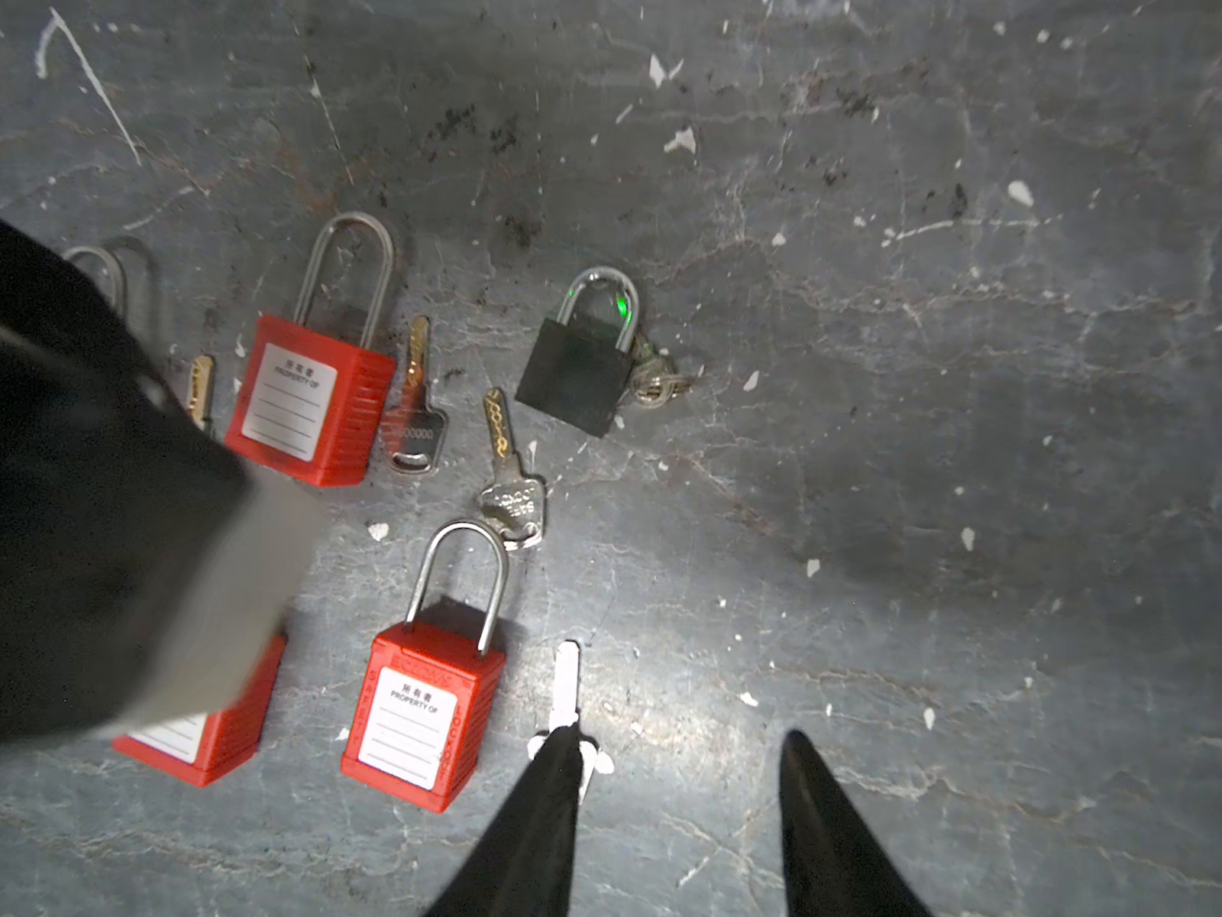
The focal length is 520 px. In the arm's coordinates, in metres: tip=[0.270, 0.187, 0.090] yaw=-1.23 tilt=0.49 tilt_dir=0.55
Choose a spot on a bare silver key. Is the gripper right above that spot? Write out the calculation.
Bare silver key: at (565, 682)
Where the gripper would land: (700, 617)
Gap right in the image ≈ -0.047 m
Gap up in the image ≈ -0.022 m
Image right, in the arm's axes = (cos(yaw), sin(yaw)) = (cos(-1.23), sin(-1.23)) = (0.334, -0.942)
Image up, in the arm's axes = (-sin(yaw), cos(yaw)) = (0.942, 0.334)
Move = gap right × image right + gap up × image up = -0.047 × (0.334, -0.942) + (-0.022) × (0.942, 0.334) = (-0.036, 0.037) m
Target = tip + move = (0.270, 0.187) + (-0.036, 0.037) = (0.234, 0.224) m
Length of the move = √((-0.036)² + 0.037²) = 0.052 m
Lined up (within 0.02 m)? 0.052 ≥ 0.02, so no
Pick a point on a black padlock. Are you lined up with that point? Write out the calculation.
Black padlock: at (579, 374)
Where the gripper would land: (700, 617)
Gap right in the image ≈ -0.038 m
Gap up in the image ≈ 0.077 m
Image right, in the arm's axes = (cos(yaw), sin(yaw)) = (cos(-1.23), sin(-1.23)) = (0.334, -0.942)
Image up, in the arm's axes = (-sin(yaw), cos(yaw)) = (0.942, 0.334)
Move = gap right × image right + gap up × image up = -0.038 × (0.334, -0.942) + 0.077 × (0.942, 0.334) = (0.060, 0.062) m
Target = tip + move = (0.270, 0.187) + (0.060, 0.062) = (0.330, 0.249) m
Length of the move = √(0.060² + 0.062²) = 0.086 m
Lined up (within 0.02 m)? 0.086 ≥ 0.02, so no
